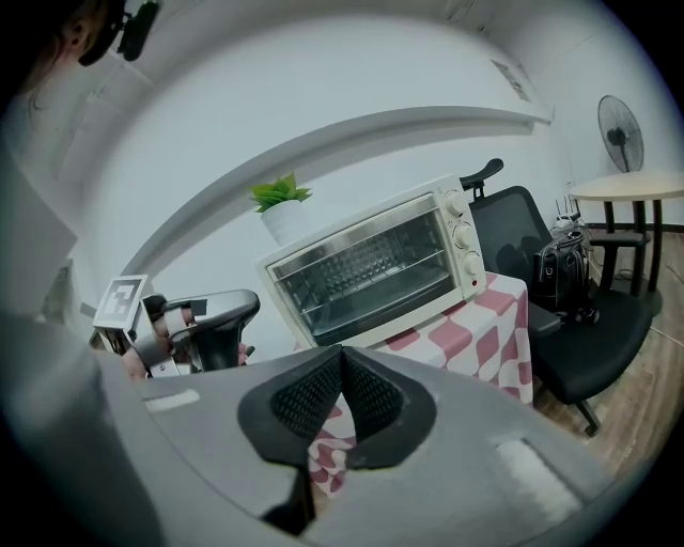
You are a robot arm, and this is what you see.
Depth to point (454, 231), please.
260 millimetres
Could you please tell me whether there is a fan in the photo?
Yes, there is a fan near the round table on the right.
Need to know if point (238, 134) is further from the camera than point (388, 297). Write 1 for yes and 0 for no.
1
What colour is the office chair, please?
The office chair is black.
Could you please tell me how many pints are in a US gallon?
Eight pints.
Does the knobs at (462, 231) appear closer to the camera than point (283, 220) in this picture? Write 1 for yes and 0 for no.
1
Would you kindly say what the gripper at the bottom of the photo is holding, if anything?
The gripper isn't holding anything.
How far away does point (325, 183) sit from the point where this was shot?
765 millimetres
